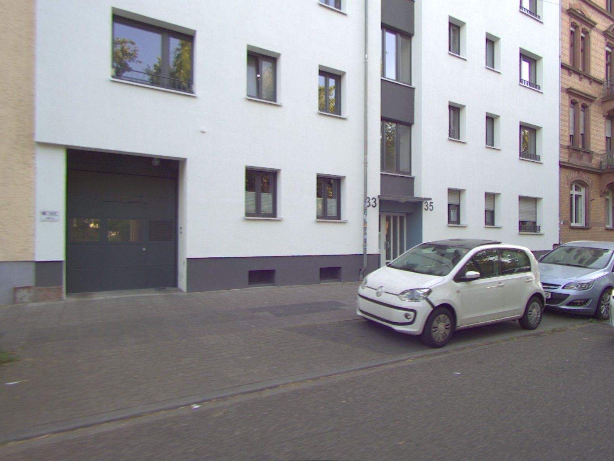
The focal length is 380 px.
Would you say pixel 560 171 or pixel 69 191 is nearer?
pixel 69 191

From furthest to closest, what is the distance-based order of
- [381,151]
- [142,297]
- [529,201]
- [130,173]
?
[529,201], [381,151], [130,173], [142,297]

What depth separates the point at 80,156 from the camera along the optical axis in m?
8.78

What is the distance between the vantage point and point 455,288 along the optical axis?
18.3 ft

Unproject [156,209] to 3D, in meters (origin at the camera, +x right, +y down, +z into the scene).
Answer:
(-3.77, -0.51, 9.61)

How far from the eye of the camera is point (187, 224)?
8.91 metres

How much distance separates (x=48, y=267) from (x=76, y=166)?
2.34 m

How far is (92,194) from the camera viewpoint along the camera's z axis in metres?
8.93

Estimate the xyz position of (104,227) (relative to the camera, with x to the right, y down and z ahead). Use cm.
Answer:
(-474, -7, 904)

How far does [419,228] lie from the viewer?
41.6 feet

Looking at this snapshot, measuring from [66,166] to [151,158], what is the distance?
5.88ft

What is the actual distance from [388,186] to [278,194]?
4165mm

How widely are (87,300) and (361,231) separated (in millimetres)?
7042

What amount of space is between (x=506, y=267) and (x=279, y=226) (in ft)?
18.3

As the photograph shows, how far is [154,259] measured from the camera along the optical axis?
9.57m

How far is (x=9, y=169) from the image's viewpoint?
7414 mm

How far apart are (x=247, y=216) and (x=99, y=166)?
357 cm

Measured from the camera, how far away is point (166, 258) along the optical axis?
968 cm

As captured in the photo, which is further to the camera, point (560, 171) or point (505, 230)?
point (560, 171)

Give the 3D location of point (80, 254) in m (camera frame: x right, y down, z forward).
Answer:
(-5.16, 0.52, 8.82)

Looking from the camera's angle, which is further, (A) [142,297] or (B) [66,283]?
(B) [66,283]

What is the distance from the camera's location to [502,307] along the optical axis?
20.3ft

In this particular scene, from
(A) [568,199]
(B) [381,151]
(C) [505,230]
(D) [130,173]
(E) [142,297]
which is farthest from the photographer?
(A) [568,199]
